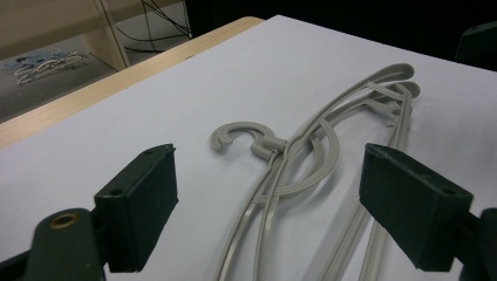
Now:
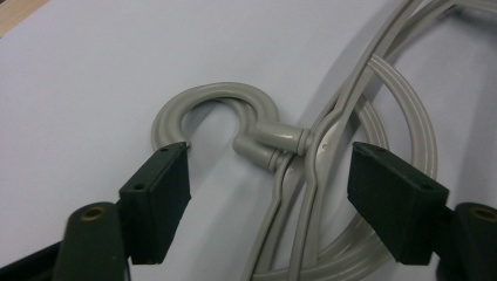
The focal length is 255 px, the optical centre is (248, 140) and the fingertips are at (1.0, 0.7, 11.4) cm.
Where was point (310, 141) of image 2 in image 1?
[286, 144]
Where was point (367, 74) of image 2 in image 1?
[316, 124]
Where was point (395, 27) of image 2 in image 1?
[333, 106]
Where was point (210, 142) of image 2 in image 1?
[238, 147]
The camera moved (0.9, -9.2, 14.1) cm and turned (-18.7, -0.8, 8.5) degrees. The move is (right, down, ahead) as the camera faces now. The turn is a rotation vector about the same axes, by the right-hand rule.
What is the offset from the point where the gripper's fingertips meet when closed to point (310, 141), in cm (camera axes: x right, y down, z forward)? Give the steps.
In image 1: (286, 144)
Lens distortion: small
With the camera's turn undone = (286, 144) rotated by (18.7, 0.8, -8.5) degrees = (286, 52)
Disparity in y = 52 - 141 = -89 px
Pixels from centre = 52 - 140 = -88 px
Depth = (focal length · move down - pixels from centre · move ahead) / disparity = (255 · (-9.2) - (-88) · 14.1) / (-89) = (-2346 - (-1240.8)) / (-89) = -1105.2 / (-89) = 12.4 cm
Right of the camera = (x - centre x) · depth / focal length = (310 - 248) · 12.4 / 255 = 3.0 cm
Down from the camera = (y - centre y) · depth / focal length = (141 - 140) · 12.4 / 255 = 0.0 cm
Offset = (right, down, depth) - fingertips = (3.0, 0.0, 12.4) - (1.0, 0.7, 11.4) = (2.0, -0.7, 1.0) cm
Would closing now pinch that exact spot? maybe
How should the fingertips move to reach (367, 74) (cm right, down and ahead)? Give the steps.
In image 1: (316, 124)
Lens distortion: small
With the camera's turn undone = (316, 124) rotated by (18.7, 0.8, -8.5) degrees = (316, 24)
Disparity in x = 316 - 367 = -51 px
Pixels from centre = 316 - 248 = 68 px
Depth = (focal length · move right - pixels from centre · move ahead) / disparity = (255 · 0.9 - 68 · 14.1) / (-51) = (229.5 - 958.8) / (-51) = -729.3 / (-51) = 14.3 cm
Right of the camera = (x - centre x) · depth / focal length = (367 - 248) · 14.3 / 255 = 6.7 cm
Down from the camera = (y - centre y) · depth / focal length = (74 - 140) · 14.3 / 255 = -3.7 cm
Offset = (right, down, depth) - fingertips = (6.7, -3.7, 14.3) - (1.0, 0.7, 11.4) = (5.7, -4.4, 2.9) cm
Would closing now pinch that exact spot? no
